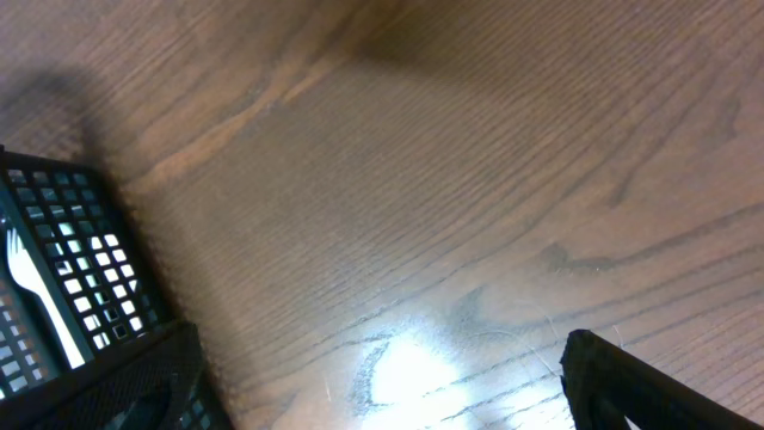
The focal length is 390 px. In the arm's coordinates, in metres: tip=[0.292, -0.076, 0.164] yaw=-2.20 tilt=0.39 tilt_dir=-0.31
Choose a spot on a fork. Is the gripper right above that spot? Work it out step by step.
Fork: at (25, 274)
Going straight down, the gripper lands at: (412, 249)
Gap right in the image ≈ -0.302 m
Gap up in the image ≈ -0.025 m
Image right, in the arm's axes = (cos(yaw), sin(yaw)) = (cos(-2.20), sin(-2.20)) = (-0.589, -0.808)
Image up, in the arm's axes = (-sin(yaw), cos(yaw)) = (0.808, -0.589)
Move = gap right * image right + gap up * image up = -0.302 * (-0.589, -0.808) + (-0.025) * (0.808, -0.589) = (0.158, 0.259) m
Goal = tip + move = (0.292, -0.076) + (0.158, 0.259) = (0.450, 0.183) m
Length of the move = sqrt(0.158^2 + 0.259^2) = 0.303 m
Lined up (within 0.02 m)? 0.303 >= 0.02, so no
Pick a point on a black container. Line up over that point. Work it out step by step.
Black container: at (62, 213)
Going straight down, the gripper lands at: (412, 249)
Gap right in the image ≈ -0.221 m
Gap up in the image ≈ 0.026 m
Image right, in the arm's axes = (cos(yaw), sin(yaw)) = (cos(-2.20), sin(-2.20)) = (-0.589, -0.808)
Image up, in the arm's axes = (-sin(yaw), cos(yaw)) = (0.808, -0.589)
Move = gap right * image right + gap up * image up = -0.221 * (-0.589, -0.808) + 0.026 * (0.808, -0.589) = (0.151, 0.163) m
Goal = tip + move = (0.292, -0.076) + (0.151, 0.163) = (0.443, 0.087) m
Length of the move = sqrt(0.151^2 + 0.163^2) = 0.222 m
Lined up before the move (within 0.02 m)? 0.222 >= 0.02, so no
